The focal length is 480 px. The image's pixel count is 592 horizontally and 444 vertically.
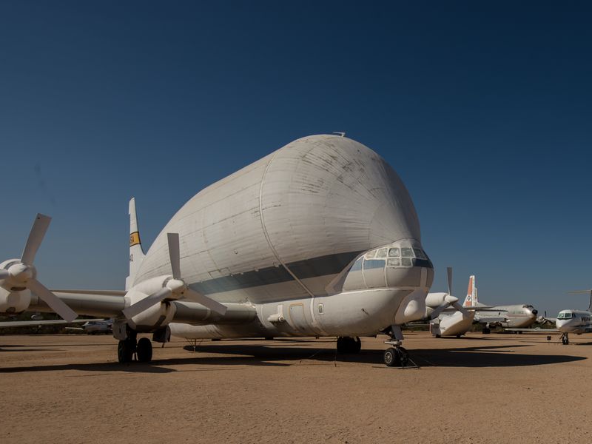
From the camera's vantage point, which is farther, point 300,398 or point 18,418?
point 300,398

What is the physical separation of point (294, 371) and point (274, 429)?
8.33 meters

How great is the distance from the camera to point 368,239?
17.0 m

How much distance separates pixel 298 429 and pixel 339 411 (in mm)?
1677

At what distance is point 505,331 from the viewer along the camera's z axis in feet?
204

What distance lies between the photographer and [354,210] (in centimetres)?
1743

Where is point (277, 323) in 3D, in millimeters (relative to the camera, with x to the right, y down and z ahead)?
(-730, 4087, 19447)

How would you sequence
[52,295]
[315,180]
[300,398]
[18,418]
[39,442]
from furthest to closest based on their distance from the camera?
[315,180], [52,295], [300,398], [18,418], [39,442]

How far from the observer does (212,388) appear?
11.3 metres

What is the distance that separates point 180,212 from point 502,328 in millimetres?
48337

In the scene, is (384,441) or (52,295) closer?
(384,441)

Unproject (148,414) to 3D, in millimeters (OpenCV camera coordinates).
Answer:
(-2530, 3290, 8274)

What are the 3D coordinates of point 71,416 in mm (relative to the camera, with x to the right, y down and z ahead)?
(-3686, 3199, 7912)

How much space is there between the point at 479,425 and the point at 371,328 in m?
9.01

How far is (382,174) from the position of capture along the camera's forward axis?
18782mm

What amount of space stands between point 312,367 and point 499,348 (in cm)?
1803

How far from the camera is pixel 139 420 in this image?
772 centimetres

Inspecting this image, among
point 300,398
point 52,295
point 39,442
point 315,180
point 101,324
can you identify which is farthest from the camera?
point 101,324

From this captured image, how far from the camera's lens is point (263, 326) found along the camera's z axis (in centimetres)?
2035

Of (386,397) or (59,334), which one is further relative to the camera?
(59,334)

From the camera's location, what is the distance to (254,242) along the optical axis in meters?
19.6

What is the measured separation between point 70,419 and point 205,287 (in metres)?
15.8

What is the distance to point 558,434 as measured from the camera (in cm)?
685
